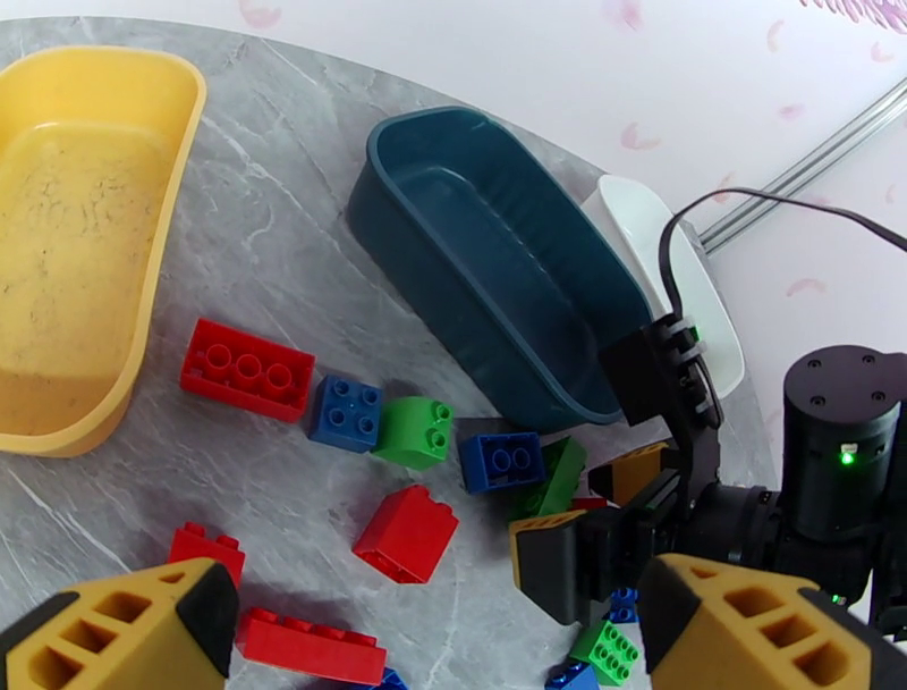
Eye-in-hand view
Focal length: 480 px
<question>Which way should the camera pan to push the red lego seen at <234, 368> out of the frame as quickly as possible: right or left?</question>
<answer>right</answer>
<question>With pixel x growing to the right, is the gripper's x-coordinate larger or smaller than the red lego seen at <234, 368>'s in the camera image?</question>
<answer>larger</answer>
